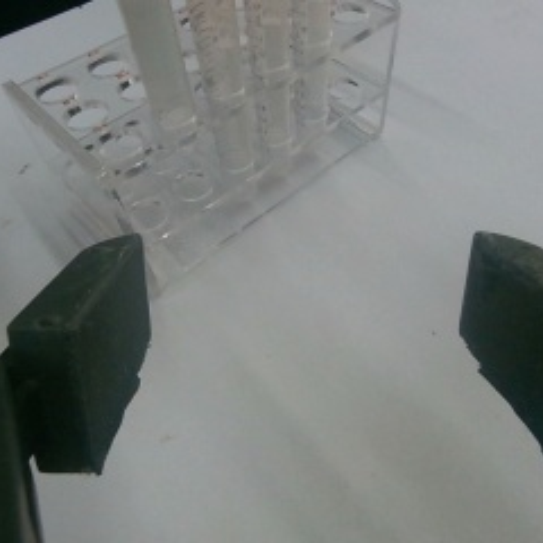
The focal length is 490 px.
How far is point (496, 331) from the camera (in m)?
0.088
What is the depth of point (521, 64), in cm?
30.4
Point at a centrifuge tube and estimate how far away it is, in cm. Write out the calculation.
Position in the image: (159, 82)
Endpoints: (141, 73), (182, 61)
Apparent span = √((182 - 141)² + (73 - 61)²) = 43 px
Real span ≈ 1.5 cm
Distance = focal length × real span / apparent span = 490 × 1.5 / 43 = 17.1 cm
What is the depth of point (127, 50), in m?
0.214
